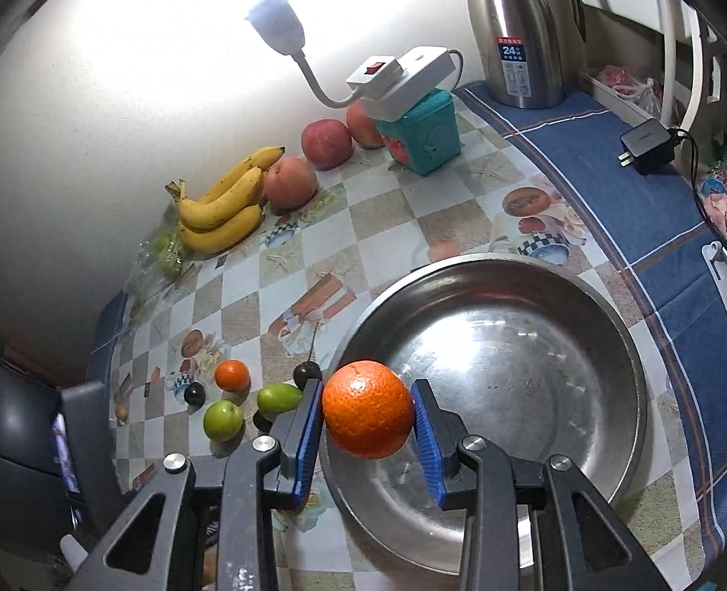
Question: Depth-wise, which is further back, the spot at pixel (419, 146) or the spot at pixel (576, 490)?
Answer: spot at pixel (419, 146)

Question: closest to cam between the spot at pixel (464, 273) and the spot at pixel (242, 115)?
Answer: spot at pixel (464, 273)

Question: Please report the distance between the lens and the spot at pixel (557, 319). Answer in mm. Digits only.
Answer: 194

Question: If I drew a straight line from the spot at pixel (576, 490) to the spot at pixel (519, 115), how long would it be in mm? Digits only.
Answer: 444

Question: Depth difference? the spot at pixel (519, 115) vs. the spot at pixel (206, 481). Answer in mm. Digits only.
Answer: 262

